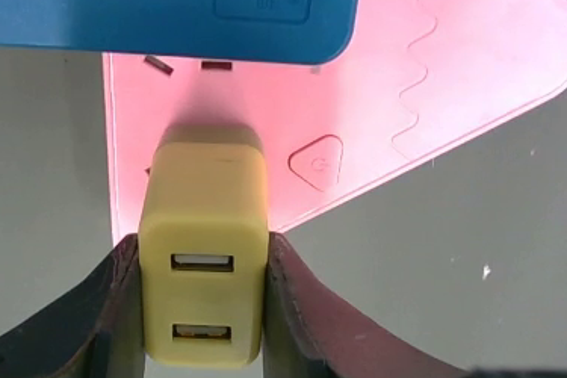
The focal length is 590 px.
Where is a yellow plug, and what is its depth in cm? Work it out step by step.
Location: (203, 230)
Edge pixels: (139, 247), (268, 247)
Apparent size = 268 − 139 = 129 px
Actual size ≈ 2.6 cm
Depth = focal length × actual size / apparent size = 590 × 2.6 / 129 = 11.9 cm
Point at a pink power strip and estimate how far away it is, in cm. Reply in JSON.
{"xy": [466, 41], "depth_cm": 16.1}
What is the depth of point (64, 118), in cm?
17.7
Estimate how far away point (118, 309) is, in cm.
9.5
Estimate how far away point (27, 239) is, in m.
0.195
